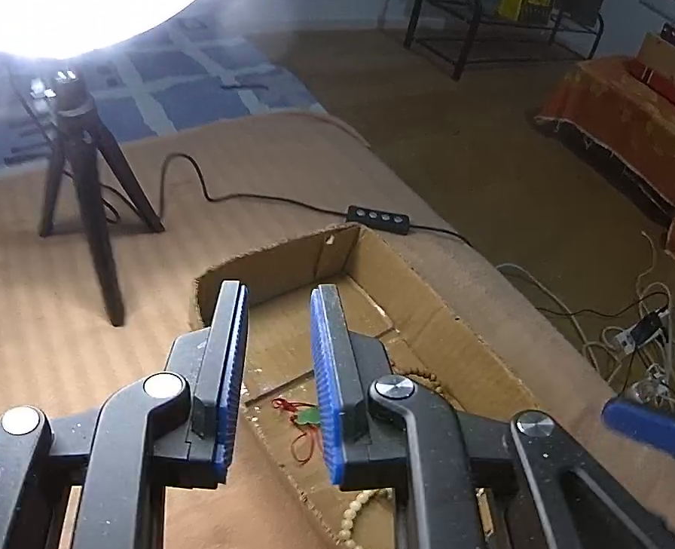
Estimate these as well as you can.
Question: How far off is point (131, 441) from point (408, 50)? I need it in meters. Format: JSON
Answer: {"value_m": 2.05}

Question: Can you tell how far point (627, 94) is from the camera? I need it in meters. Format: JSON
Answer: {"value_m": 1.28}

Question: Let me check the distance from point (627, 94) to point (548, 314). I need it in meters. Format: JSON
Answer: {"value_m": 0.92}

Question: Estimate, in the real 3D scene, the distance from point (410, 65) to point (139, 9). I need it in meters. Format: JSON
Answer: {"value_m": 1.68}

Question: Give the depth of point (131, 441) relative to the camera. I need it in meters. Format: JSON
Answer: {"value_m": 0.07}

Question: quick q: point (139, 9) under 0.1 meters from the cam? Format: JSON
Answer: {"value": false}

